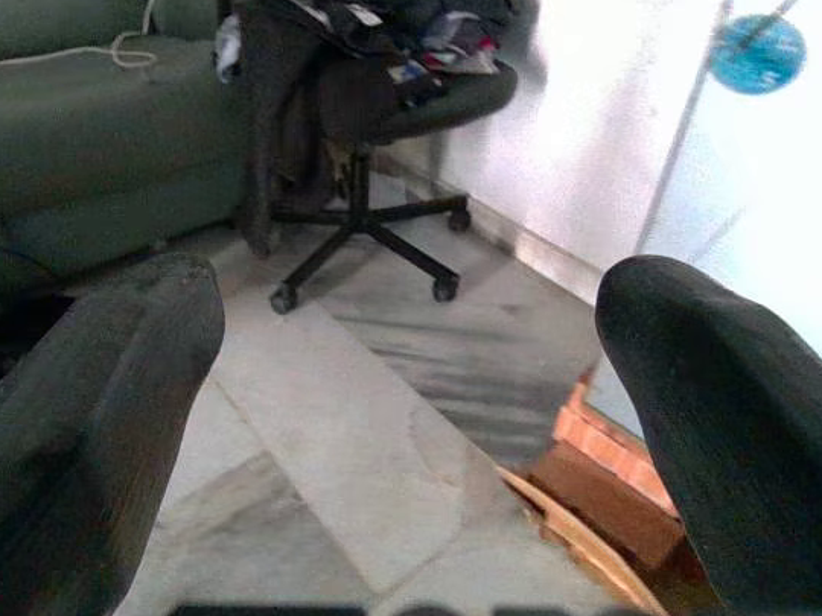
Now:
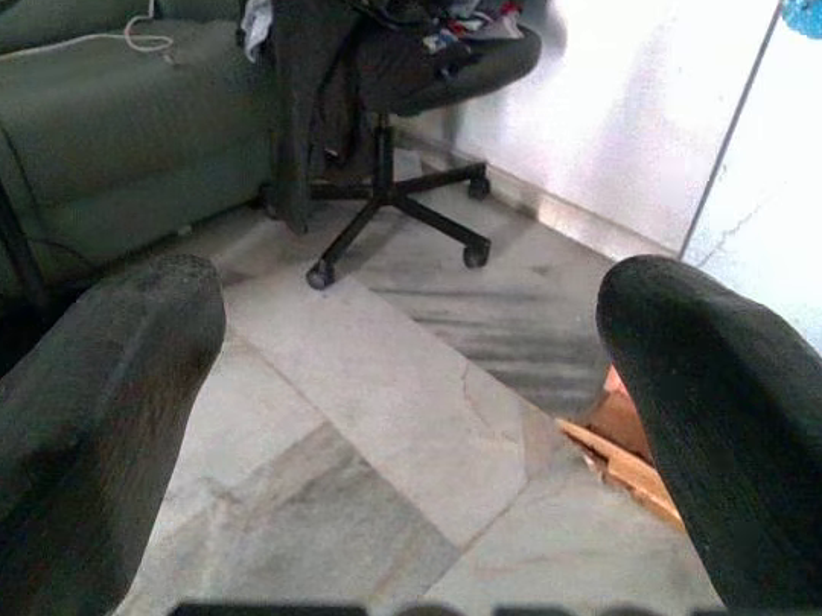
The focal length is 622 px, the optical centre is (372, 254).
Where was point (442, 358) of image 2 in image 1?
[394, 392]
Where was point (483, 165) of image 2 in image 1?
[464, 197]
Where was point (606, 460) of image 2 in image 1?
[543, 513]
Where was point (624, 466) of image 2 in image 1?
[561, 522]
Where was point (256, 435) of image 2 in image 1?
[192, 459]
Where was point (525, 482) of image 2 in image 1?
[459, 530]
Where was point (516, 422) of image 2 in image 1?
[459, 465]
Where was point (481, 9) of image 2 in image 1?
[456, 43]
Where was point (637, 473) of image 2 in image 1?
[573, 530]
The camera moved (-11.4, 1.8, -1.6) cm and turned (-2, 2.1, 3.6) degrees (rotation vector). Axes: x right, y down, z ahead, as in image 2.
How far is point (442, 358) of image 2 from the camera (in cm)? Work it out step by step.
Same point in image 1: (394, 392)
Lens distortion: small
Corrected for the turn = (394, 392) rotated by (2, -2.1, -3.6) degrees = (379, 368)
Shift in x = 379 - 442 = -63 px
Pixels from centre = 379 - 372 = 7 px
Depth = (focal length × move right - pixels from centre × move ahead) / shift = (622 × (-11.4) - 7 × (-1.6)) / (-63) = (-7090.8 - (-11.2)) / (-63) = -7079.6 / (-63) = 112.4 cm
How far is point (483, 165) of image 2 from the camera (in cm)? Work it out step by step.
Same point in image 1: (464, 197)
Lens distortion: small
Corrected for the turn = (464, 197) rotated by (2, -2.1, -3.6) degrees = (437, 170)
Shift in x = 437 - 483 = -46 px
Pixels from centre = 437 - 372 = 65 px
Depth = (focal length × move right - pixels from centre × move ahead) / shift = (622 × (-11.4) - 65 × (-1.6)) / (-46) = (-7090.8 - (-104)) / (-46) = -6986.8 / (-46) = 151.9 cm
